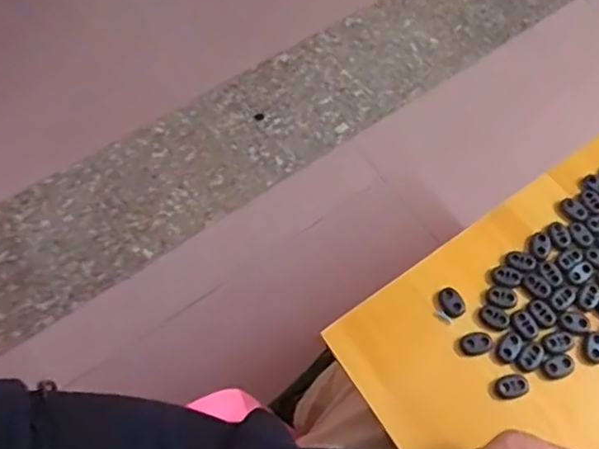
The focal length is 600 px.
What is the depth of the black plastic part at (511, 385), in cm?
39.8
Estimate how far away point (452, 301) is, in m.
0.42
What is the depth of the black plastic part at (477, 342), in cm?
41.0
